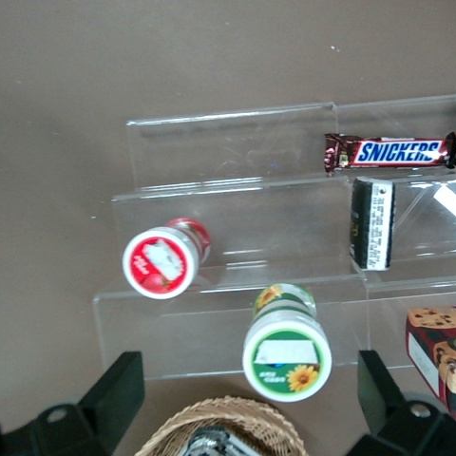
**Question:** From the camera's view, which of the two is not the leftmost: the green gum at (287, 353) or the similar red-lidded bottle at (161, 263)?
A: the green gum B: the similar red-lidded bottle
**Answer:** A

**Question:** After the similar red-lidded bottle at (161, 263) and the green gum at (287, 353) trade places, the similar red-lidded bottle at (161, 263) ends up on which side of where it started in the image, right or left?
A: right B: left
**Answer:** A

